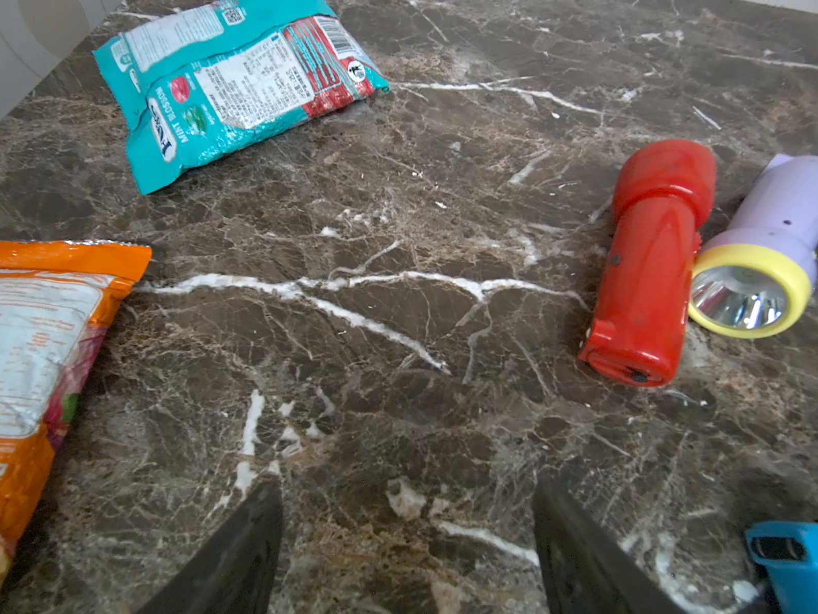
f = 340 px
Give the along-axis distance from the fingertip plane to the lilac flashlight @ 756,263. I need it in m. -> 0.081
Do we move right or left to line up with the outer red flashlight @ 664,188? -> right
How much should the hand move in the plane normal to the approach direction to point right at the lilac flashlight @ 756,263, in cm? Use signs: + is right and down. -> (+15.4, -3.5)
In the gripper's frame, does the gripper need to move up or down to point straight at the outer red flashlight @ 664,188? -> up
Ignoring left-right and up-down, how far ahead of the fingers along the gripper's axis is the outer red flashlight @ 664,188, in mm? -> 118
